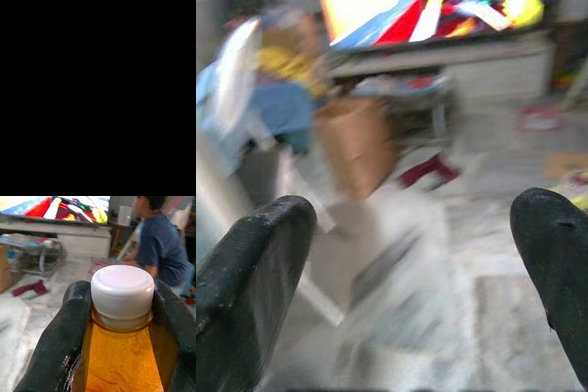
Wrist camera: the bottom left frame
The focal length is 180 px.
- To grasp the white cap seen at (121, 291), what opening width is needed (millimetres)?
- 26 millimeters.
- How far away does the white cap seen at (121, 291) sit from the point where this was shot (millimetres)?
- 71 millimeters.
